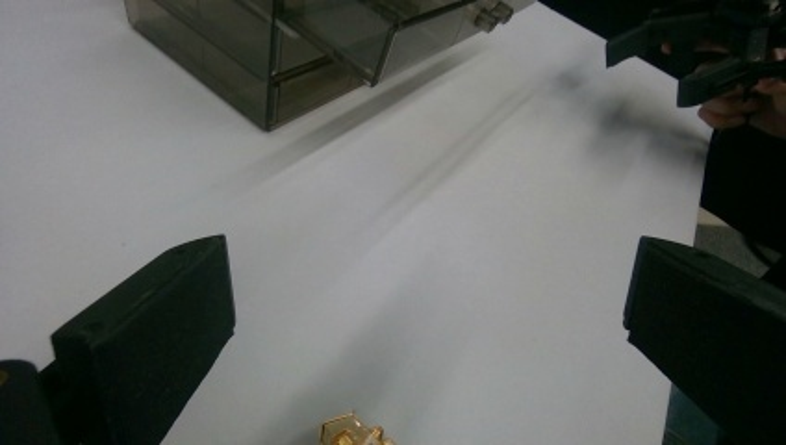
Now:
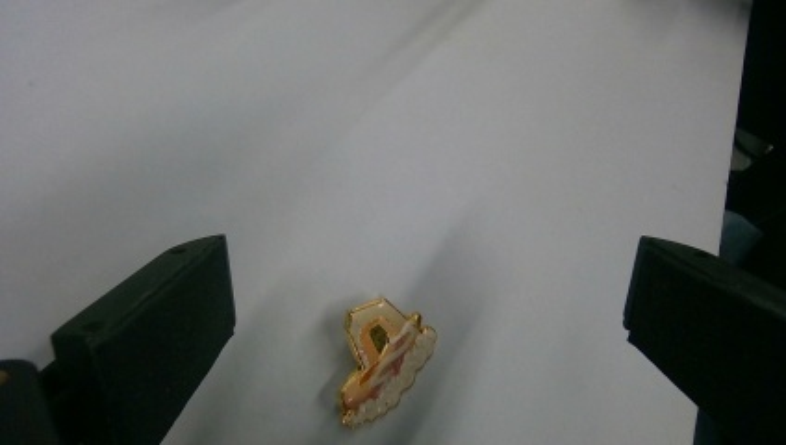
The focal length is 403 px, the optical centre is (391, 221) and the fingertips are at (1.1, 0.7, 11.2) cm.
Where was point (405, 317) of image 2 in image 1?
[369, 430]
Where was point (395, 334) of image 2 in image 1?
[359, 443]
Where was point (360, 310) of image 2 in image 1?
[333, 422]
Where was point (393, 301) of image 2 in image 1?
[361, 417]
